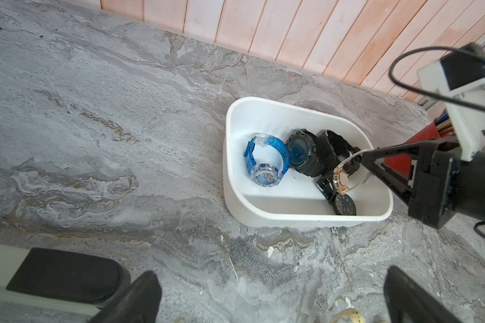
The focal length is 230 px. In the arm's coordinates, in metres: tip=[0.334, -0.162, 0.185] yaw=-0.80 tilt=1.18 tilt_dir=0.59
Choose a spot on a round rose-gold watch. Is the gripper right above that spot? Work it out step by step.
Round rose-gold watch: at (340, 180)
Going straight down, the gripper lands at: (200, 316)
Gap right in the image ≈ 0.165 m
Gap up in the image ≈ 0.154 m
Image right, in the arm's axes = (cos(yaw), sin(yaw)) = (cos(-0.80), sin(-0.80)) = (0.697, -0.717)
Image up, in the arm's axes = (-sin(yaw), cos(yaw)) = (0.717, 0.697)
Move = gap right · image right + gap up · image up = 0.165 · (0.697, -0.717) + 0.154 · (0.717, 0.697) = (0.225, -0.011) m
New position = tip + move = (0.334, -0.162) + (0.225, -0.011) = (0.559, -0.173) m
Distance to move = √(0.225² + (-0.011)²) = 0.225 m
Lined up (within 0.02 m)? 0.225 ≥ 0.02, so no
